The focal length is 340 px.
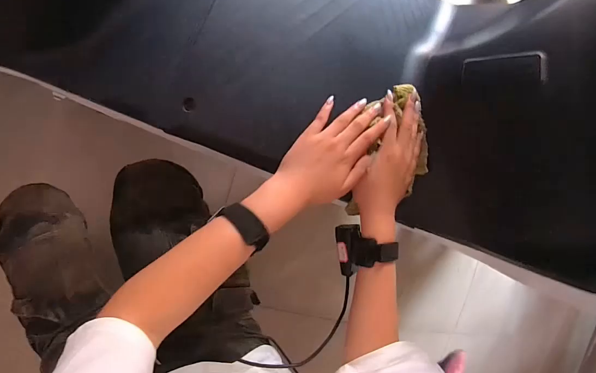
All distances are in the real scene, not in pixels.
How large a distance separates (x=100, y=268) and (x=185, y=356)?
166 millimetres

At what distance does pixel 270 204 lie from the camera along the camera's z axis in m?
0.375

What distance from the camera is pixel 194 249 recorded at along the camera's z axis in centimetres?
33.2

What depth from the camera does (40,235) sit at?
29.2 cm

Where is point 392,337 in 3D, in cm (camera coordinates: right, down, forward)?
(13.4, 20.3, 41.1)

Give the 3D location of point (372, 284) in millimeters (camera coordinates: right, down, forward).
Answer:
(97, 122, 404)

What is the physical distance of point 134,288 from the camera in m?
0.299

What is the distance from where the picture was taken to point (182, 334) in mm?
404

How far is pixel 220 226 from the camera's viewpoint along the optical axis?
1.144 ft

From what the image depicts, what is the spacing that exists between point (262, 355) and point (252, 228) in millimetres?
237

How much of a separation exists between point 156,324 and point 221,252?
0.331ft

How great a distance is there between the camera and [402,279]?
33.82 inches

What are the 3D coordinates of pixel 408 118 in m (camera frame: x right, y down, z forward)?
(0.147, -0.086, 0.421)

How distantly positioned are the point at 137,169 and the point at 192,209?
0.358 feet

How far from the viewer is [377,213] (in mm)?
414

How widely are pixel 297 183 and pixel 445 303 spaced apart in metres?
0.801

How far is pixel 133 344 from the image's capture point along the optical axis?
248 millimetres

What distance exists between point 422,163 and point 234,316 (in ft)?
1.132
